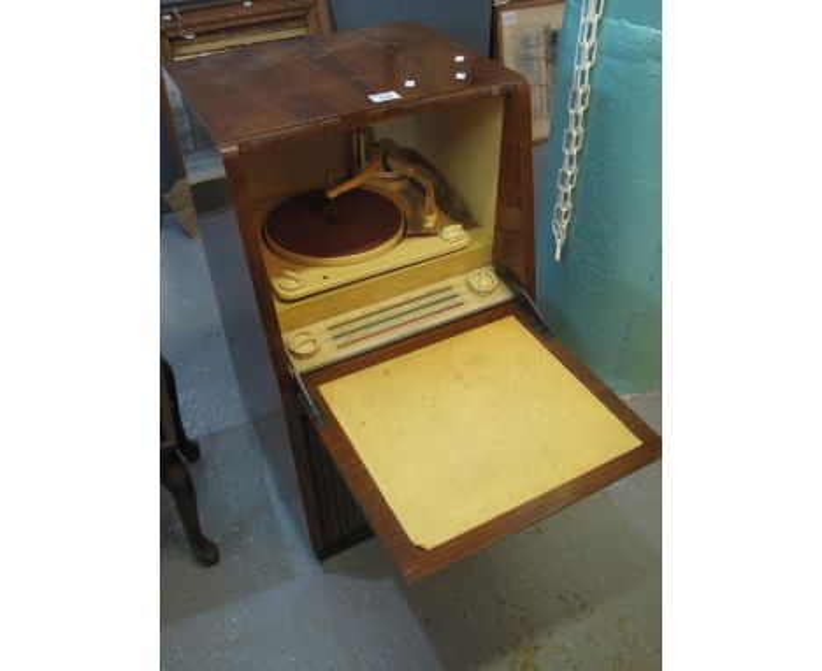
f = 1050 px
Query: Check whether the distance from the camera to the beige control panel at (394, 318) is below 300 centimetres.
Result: yes
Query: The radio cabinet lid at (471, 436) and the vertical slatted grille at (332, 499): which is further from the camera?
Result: vertical slatted grille
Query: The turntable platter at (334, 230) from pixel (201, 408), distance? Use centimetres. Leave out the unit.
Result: 83.7
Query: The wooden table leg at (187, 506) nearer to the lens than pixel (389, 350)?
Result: no
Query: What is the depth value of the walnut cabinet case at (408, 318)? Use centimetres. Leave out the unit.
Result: 172.9
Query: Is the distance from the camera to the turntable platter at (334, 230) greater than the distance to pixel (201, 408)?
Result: no
